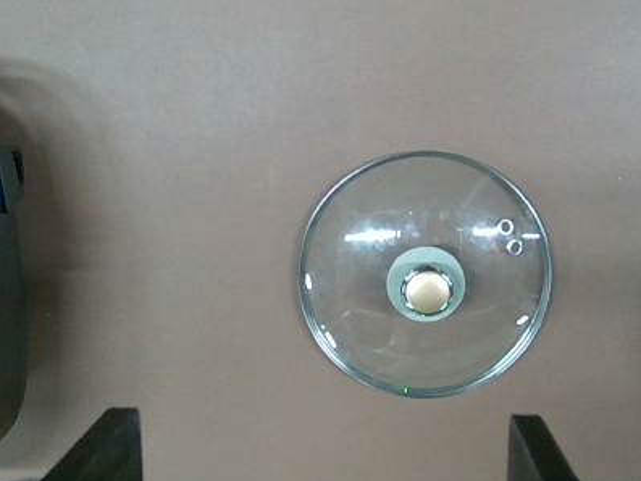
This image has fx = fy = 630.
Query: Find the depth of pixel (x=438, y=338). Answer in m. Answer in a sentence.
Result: In this image, the depth of pixel (x=438, y=338) is roughly 0.605 m.
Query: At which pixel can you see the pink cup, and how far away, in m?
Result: I can't tell, because I don't see any pink cup.
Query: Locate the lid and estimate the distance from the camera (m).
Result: (x=425, y=275), 0.537 m
